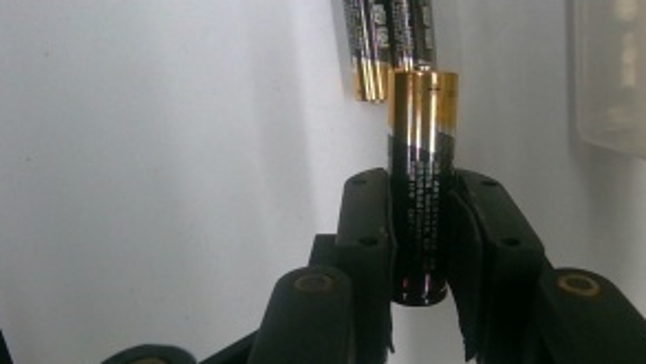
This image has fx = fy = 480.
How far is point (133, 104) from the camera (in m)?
0.167
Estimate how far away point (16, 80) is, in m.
0.162
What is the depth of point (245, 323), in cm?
19.1
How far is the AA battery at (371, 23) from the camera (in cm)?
16.0
